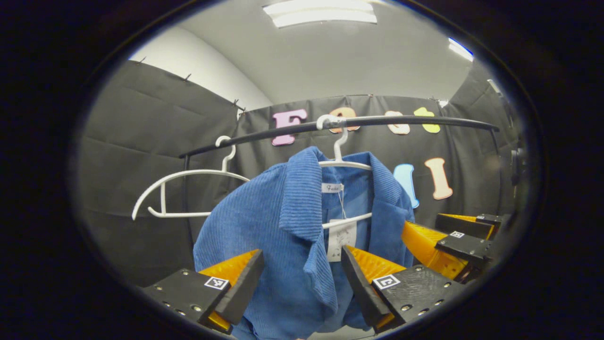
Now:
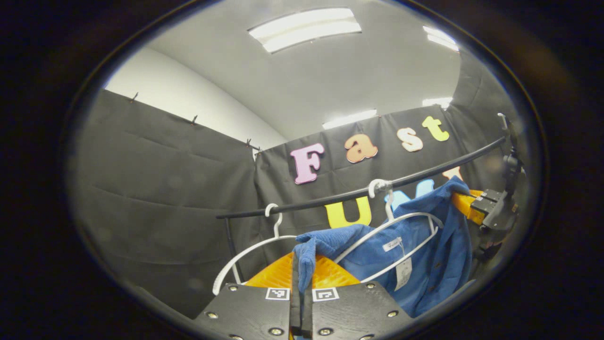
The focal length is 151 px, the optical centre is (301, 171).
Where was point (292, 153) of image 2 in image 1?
[275, 115]
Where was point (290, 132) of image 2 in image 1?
[279, 99]
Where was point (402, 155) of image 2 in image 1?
[386, 135]
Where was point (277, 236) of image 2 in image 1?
[224, 171]
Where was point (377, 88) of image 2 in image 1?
[380, 74]
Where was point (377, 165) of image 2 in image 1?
[358, 139]
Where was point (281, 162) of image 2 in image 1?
[262, 123]
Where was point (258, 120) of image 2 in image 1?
[252, 85]
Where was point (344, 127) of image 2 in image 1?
[332, 99]
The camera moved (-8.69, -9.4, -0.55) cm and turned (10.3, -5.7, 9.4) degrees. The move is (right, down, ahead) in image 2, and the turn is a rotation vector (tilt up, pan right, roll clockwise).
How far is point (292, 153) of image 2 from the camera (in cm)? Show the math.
In image 1: (275, 115)
Lens distortion: too large to triangulate
Estimated depth ≈ 124.2 cm
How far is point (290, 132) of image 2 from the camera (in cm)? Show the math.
In image 1: (279, 99)
Lens distortion: too large to triangulate
Estimated depth ≈ 302.0 cm
